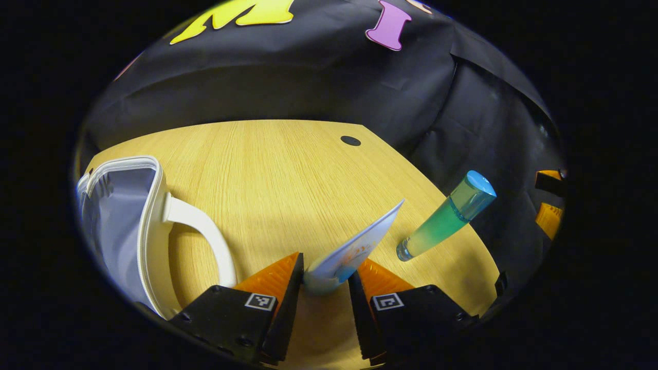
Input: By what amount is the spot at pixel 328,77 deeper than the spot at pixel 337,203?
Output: roughly 12 cm
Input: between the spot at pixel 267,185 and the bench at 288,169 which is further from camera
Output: the bench at 288,169
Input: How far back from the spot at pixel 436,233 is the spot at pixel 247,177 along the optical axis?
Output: roughly 9 cm
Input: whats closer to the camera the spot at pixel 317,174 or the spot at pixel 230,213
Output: the spot at pixel 230,213
